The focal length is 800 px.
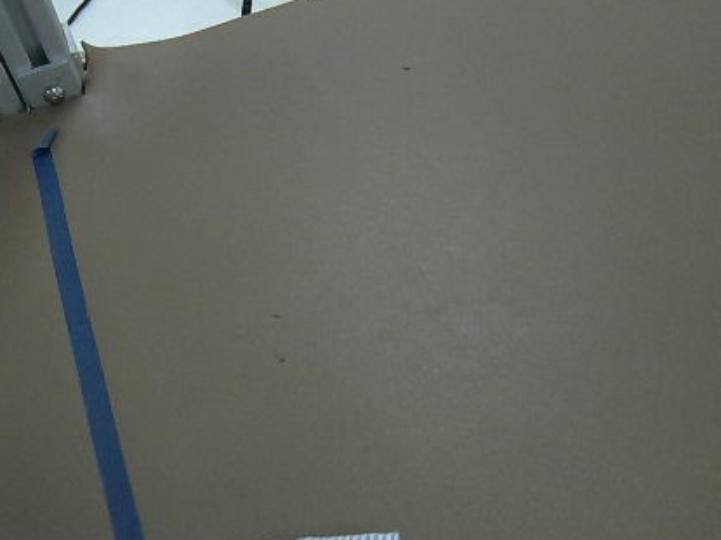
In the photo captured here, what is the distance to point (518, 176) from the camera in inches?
14.40

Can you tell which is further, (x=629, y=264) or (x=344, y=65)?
(x=344, y=65)

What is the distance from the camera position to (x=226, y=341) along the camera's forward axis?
0.32 m

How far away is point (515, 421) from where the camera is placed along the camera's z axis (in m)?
0.29

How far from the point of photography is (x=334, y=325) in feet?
1.06

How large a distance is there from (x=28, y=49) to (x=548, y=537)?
0.32 m

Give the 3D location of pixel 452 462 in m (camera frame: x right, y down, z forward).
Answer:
(0.033, 0.069, 0.286)

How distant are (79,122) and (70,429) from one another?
6.81 inches

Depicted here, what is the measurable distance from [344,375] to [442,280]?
0.194 feet

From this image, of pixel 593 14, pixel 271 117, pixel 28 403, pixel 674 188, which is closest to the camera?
pixel 28 403

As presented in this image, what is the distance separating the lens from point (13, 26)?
14.51 inches

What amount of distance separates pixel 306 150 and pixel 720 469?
0.717 ft

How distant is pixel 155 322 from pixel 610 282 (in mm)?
185

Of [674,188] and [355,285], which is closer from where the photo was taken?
[355,285]

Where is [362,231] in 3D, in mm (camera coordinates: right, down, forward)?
(1, -16, 351)

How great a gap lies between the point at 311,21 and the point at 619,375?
0.821ft

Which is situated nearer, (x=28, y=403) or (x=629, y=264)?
(x=28, y=403)

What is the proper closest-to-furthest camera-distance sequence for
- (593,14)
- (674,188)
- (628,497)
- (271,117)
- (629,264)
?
(628,497) < (629,264) < (674,188) < (271,117) < (593,14)

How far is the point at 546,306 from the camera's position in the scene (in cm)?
32.4

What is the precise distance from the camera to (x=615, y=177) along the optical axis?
0.36m

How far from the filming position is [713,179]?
35.9cm

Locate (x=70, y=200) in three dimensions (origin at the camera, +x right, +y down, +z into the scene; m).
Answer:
(-0.136, -0.033, 0.371)

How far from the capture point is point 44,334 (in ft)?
1.07
